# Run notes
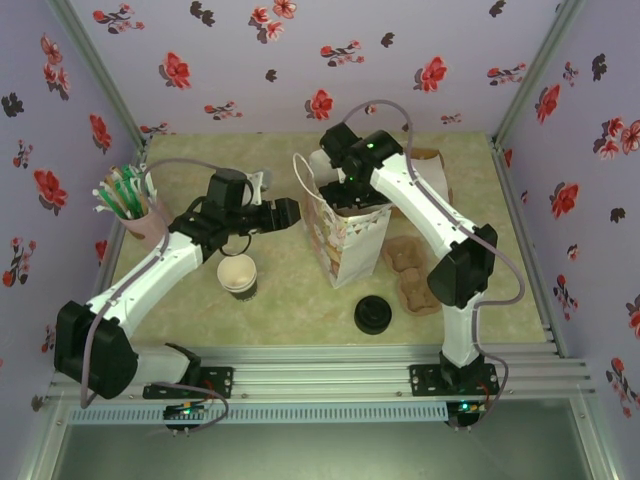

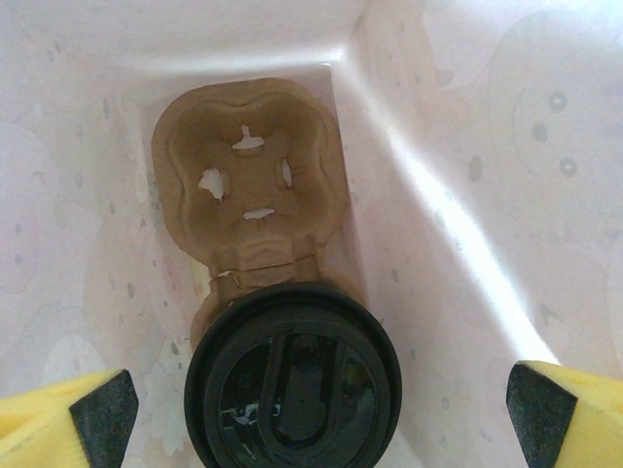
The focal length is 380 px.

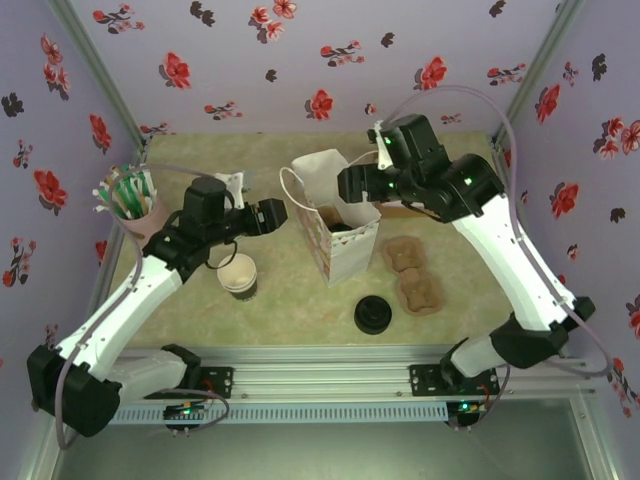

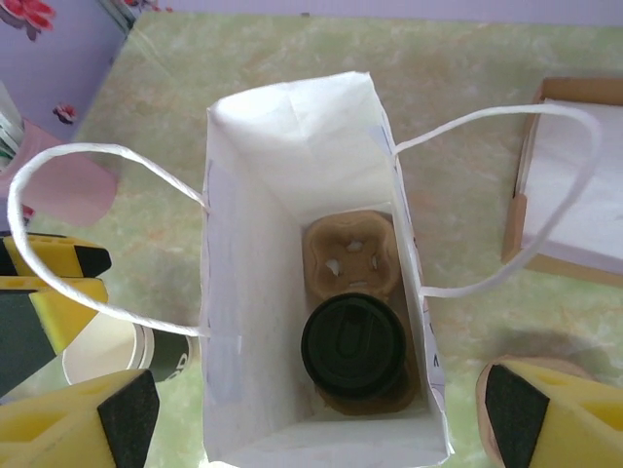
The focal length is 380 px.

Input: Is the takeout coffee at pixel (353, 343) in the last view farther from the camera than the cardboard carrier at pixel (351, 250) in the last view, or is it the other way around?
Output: cardboard carrier
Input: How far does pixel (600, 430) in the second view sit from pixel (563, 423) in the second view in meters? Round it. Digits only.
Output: 0.01
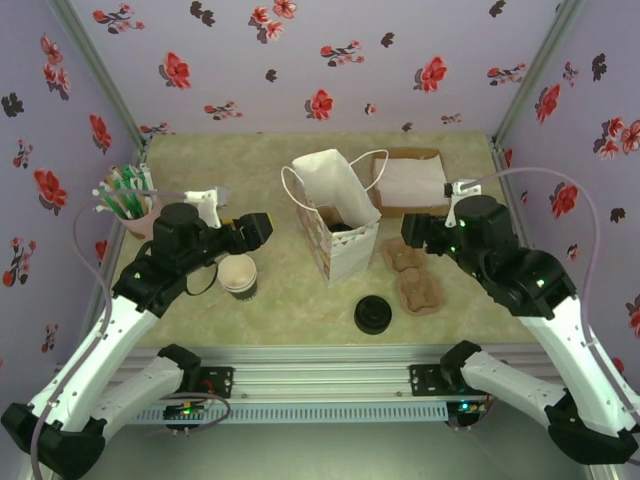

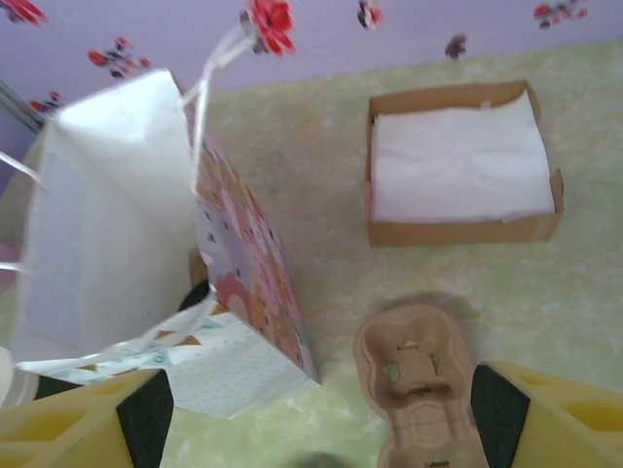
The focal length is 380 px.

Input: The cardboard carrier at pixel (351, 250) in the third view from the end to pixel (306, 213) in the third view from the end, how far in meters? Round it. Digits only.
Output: 0.08
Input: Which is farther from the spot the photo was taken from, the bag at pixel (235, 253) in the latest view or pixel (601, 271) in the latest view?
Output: pixel (601, 271) in the latest view
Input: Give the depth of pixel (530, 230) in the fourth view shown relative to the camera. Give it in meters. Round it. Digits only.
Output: 0.41
